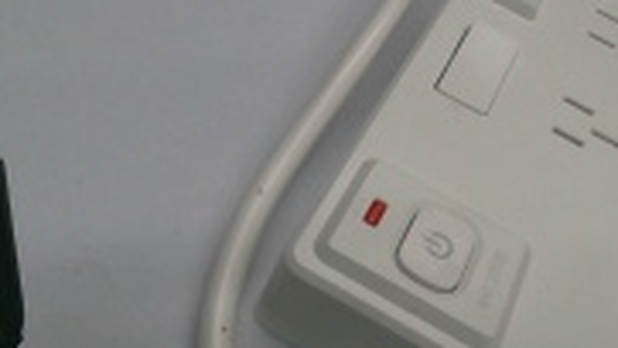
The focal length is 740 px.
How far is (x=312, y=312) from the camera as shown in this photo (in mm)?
142

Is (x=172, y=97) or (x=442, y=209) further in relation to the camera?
(x=172, y=97)

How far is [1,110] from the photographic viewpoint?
6.69 inches

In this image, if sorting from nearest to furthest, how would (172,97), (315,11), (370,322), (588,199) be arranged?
(370,322)
(588,199)
(172,97)
(315,11)

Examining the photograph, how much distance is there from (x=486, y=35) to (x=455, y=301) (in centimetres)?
8.0

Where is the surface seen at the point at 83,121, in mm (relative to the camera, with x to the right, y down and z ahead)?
(-53, -12, 174)

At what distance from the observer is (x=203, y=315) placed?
0.15 m

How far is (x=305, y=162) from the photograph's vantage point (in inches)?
7.15

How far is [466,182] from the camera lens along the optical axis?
0.16 metres

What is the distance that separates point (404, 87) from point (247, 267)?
0.180ft

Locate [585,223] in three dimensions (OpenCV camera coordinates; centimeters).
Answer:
(6.0, 1.1, 15.9)

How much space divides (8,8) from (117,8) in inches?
1.07

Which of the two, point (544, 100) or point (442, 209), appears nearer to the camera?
point (442, 209)

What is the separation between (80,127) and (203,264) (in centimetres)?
4.5

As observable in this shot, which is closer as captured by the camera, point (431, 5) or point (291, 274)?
point (291, 274)

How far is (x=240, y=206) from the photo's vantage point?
0.535 ft

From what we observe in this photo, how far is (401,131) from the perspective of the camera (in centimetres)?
16.2

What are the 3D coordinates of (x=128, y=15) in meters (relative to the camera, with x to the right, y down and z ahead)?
(-0.048, -0.042, 0.199)

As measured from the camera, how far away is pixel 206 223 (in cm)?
16.6

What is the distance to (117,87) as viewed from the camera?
18.3cm

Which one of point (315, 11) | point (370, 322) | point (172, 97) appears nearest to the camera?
point (370, 322)

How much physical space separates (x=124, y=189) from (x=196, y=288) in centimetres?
2.9

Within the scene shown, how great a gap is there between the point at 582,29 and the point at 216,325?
0.13 m
